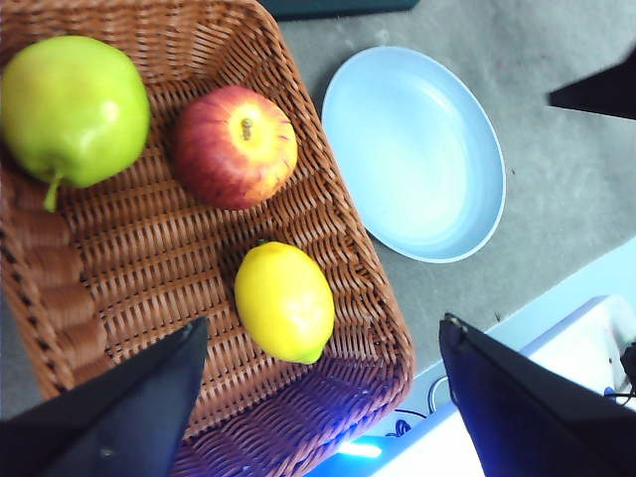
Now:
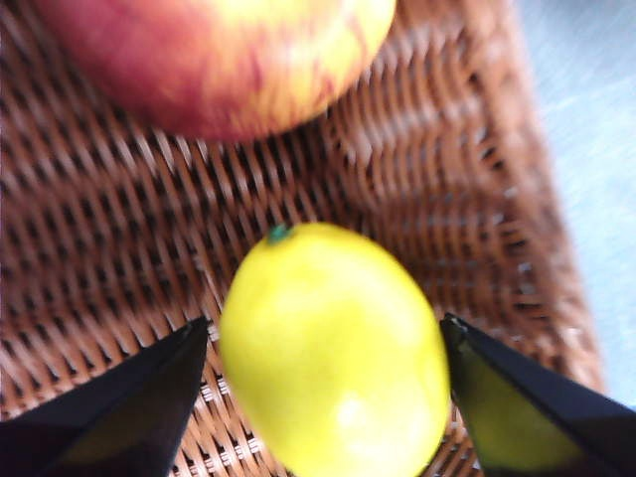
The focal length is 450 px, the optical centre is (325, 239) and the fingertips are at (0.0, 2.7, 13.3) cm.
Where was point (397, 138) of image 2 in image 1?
[299, 212]
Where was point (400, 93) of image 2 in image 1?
[300, 193]
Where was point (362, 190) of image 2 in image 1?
[286, 237]
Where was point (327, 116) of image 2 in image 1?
[267, 207]
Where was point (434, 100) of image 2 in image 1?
[312, 194]
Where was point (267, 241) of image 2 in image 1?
[256, 245]
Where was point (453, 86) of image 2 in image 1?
[319, 187]
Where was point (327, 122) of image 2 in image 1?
[268, 210]
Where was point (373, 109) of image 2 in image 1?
[288, 201]
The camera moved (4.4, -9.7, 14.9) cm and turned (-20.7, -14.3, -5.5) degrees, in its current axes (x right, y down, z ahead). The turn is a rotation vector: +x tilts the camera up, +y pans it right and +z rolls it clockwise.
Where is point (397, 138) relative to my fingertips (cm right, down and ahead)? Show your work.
In image 1: (299, 212)
Lens distortion: small
Without the rotation = (299, 212) rotated by (20.7, 14.3, 5.5) degrees = (428, 38)
Disparity in y = 38 − 138 = -100 px
Pixels from centre = 38 − 239 = -201 px
Depth = (focal length × move down − pixels from centre × move ahead) / disparity = (450 × (-9.7) − (-201) × 14.9) / (-100) = (-4365 − (-2994.9)) / (-100) = -1370.1 / (-100) = 13.7 cm
Right of the camera = (x − centre x) × depth / focal length = (397 − 325) × 13.7 / 450 = 2.2 cm
Down from the camera = (y − centre y) × depth / focal length = (138 − 239) × 13.7 / 450 = -3.1 cm
From the fingertips = (right, down, depth) − fingertips = (2.2, -3.1, 13.7) − (0.0, 2.7, 13.3) = (2.2, -5.8, 0.4) cm
Between the fingers? no
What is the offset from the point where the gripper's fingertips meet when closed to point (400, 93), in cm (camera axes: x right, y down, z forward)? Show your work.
In image 1: (300, 193)
Lens distortion: small
Without the rotation = (300, 193) rotated by (20.7, 14.3, 5.5) degrees = (432, 14)
Disparity in y = 14 − 93 = -79 px
Pixels from centre = 14 − 239 = -225 px
Depth = (focal length × move down − pixels from centre × move ahead) / disparity = (450 × (-9.7) − (-225) × 14.9) / (-79) = (-4365 − (-3352.5)) / (-79) = -1012.5 / (-79) = 12.8 cm
Right of the camera = (x − centre x) × depth / focal length = (400 − 325) × 12.8 / 450 = 2.1 cm
Down from the camera = (y − centre y) × depth / focal length = (93 − 239) × 12.8 / 450 = -4.2 cm
From the fingertips = (right, down, depth) − fingertips = (2.1, -4.2, 12.8) − (0.0, 2.7, 13.3) = (2.1, -6.9, -0.5) cm
Between the fingers? no
